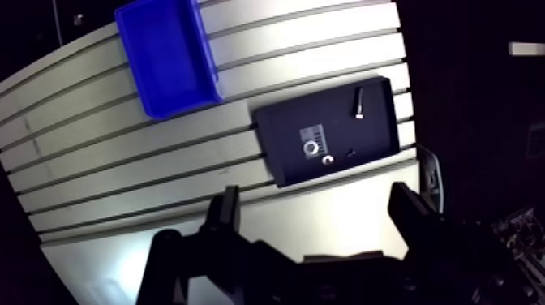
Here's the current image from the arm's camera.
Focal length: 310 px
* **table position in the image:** (97, 162)
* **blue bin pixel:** (165, 52)
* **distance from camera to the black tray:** 481 millimetres
